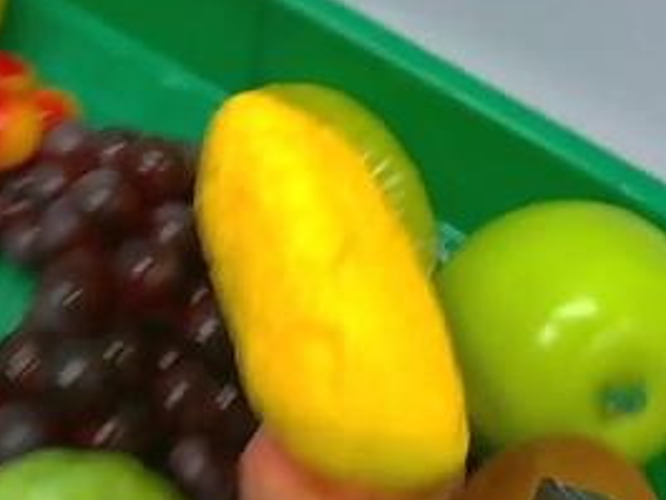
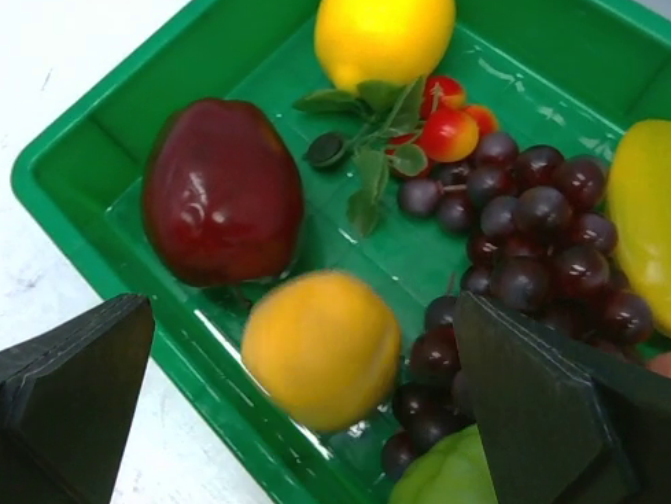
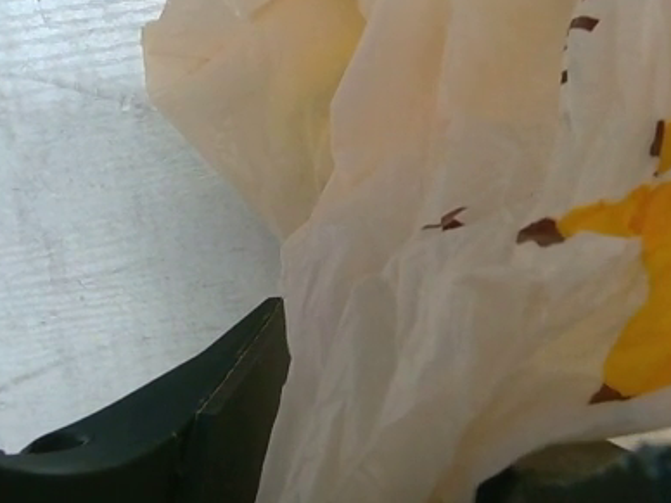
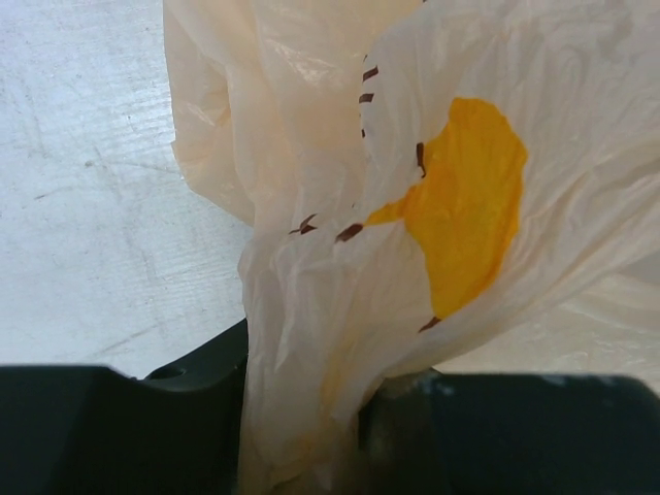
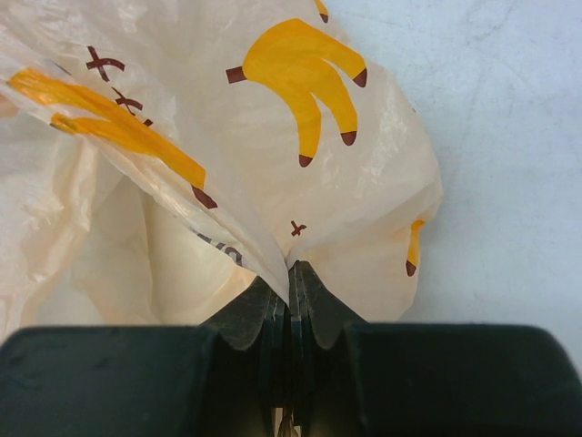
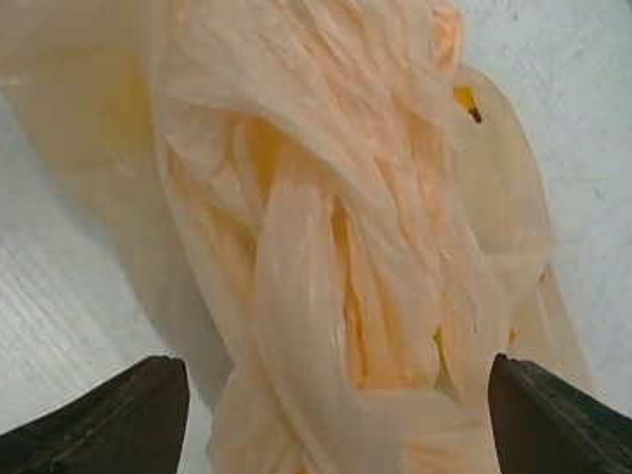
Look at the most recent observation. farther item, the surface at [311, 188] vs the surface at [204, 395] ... the surface at [204, 395]
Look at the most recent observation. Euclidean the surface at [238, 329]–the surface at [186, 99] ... 6.8 centimeters
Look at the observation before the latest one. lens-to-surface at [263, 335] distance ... 7.2 centimeters
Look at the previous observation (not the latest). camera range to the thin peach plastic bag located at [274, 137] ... 19.9 centimeters
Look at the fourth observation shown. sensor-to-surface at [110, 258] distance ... 21.6 centimeters
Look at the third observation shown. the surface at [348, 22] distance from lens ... 18.9 centimeters
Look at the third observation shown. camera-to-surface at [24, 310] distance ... 22.1 centimeters
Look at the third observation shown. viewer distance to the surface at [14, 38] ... 19.9 centimeters
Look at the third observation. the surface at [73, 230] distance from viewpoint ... 21.6 centimeters
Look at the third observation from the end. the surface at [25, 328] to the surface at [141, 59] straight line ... 15.8 centimeters
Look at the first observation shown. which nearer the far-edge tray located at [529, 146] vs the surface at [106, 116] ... the far-edge tray located at [529, 146]
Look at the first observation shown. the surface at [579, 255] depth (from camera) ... 26.4 centimeters
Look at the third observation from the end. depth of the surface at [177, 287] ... 22.5 centimeters
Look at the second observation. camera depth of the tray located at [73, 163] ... 25.6 centimeters
